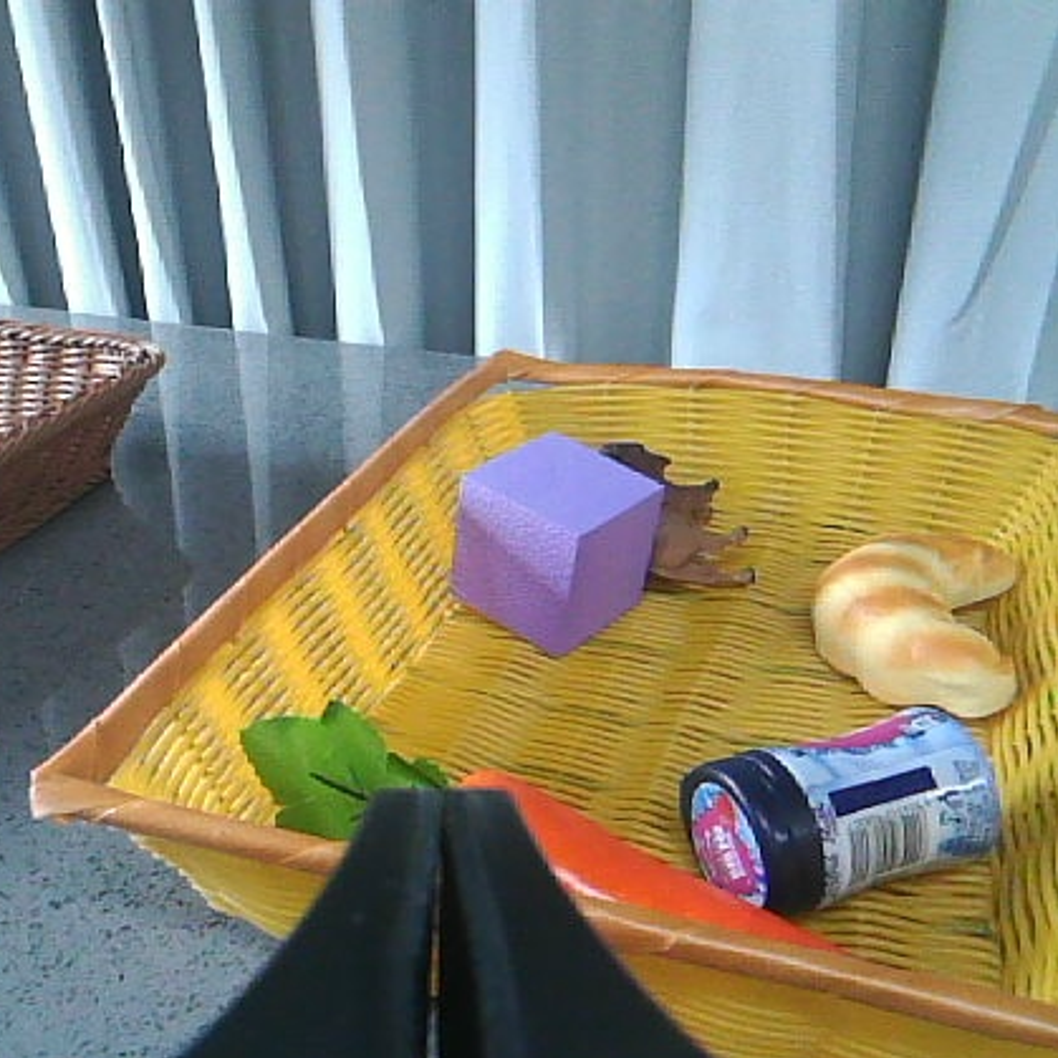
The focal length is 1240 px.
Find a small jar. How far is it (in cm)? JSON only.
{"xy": [796, 826], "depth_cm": 34.9}
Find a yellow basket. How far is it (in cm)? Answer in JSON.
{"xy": [1028, 973], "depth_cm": 33.8}
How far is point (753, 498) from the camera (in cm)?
59.7
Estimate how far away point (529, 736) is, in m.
0.459
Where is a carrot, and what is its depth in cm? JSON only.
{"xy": [602, 864], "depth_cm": 33.6}
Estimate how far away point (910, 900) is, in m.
0.377
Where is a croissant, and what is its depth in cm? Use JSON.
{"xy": [887, 599], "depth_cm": 46.3}
